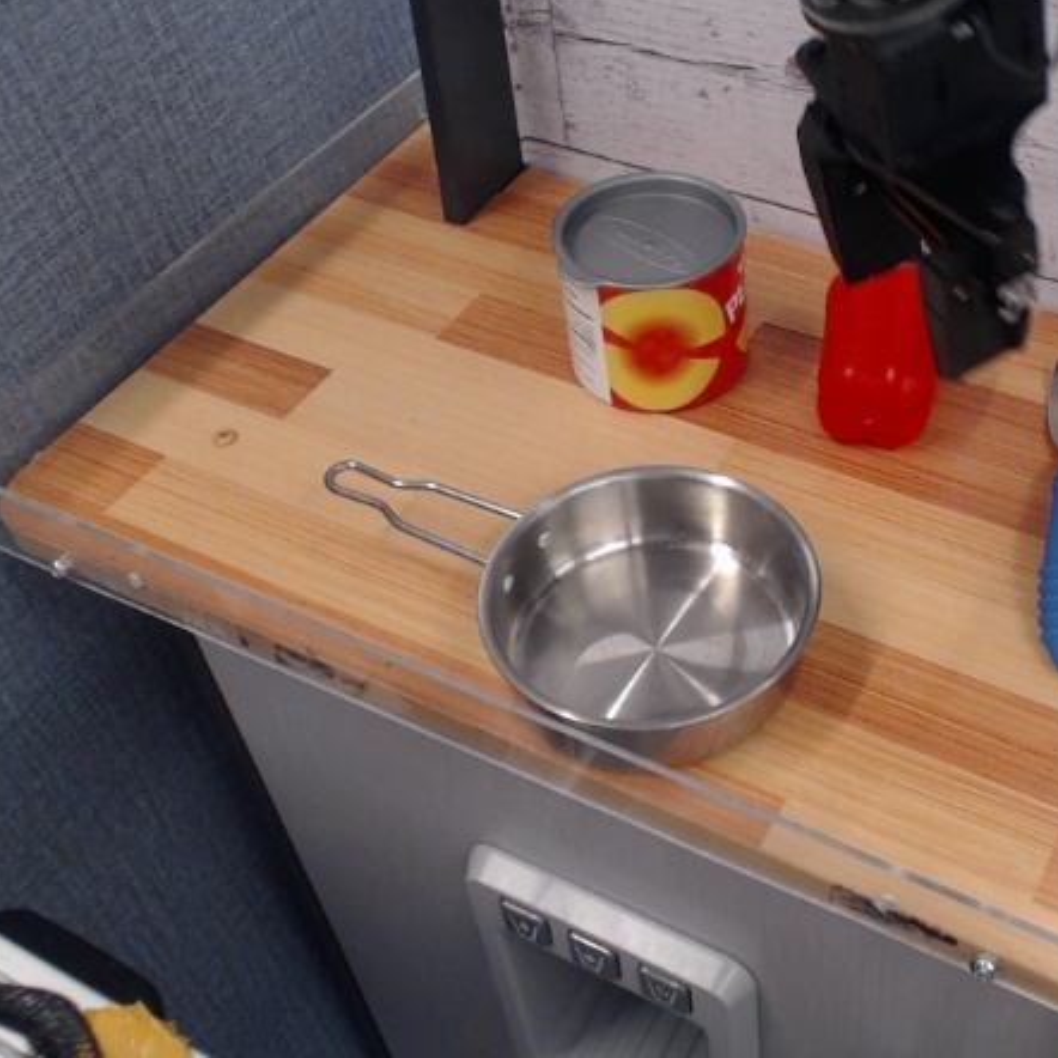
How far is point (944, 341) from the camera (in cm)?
38.4
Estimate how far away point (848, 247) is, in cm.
42.8
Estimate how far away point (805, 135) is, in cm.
40.5
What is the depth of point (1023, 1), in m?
0.346
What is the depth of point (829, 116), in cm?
40.3
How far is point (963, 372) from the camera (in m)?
0.393
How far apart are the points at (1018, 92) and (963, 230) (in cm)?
3.8
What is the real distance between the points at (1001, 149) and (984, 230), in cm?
2.9
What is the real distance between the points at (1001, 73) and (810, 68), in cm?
6.1
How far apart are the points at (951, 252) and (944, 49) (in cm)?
4.9
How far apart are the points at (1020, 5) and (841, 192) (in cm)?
8.2
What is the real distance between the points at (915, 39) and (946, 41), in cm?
0.9
